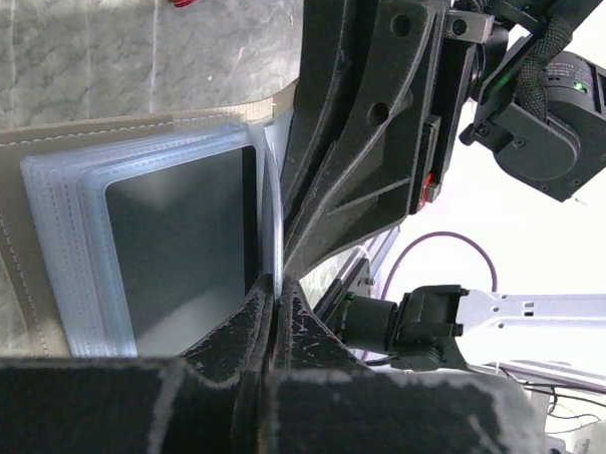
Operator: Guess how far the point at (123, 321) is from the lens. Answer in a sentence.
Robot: In camera coordinates, the point at (123, 321) has a depth of 13.8 centimetres.
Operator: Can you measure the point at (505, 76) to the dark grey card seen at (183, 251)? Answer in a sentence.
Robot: Measured in 3D, the distance from the point at (505, 76) to the dark grey card seen at (183, 251) is 20.3 centimetres.
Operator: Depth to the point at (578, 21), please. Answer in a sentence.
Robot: The point at (578, 21) sits 21.5 centimetres from the camera.
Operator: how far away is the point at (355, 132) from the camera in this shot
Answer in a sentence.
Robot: From where the picture was taken, the point at (355, 132) is about 17.7 centimetres away.
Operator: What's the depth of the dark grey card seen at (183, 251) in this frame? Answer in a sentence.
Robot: Measured from the camera, the dark grey card seen at (183, 251) is 14.4 centimetres away.
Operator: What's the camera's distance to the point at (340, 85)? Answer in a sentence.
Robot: Measured from the camera, the point at (340, 85) is 18.0 centimetres away.
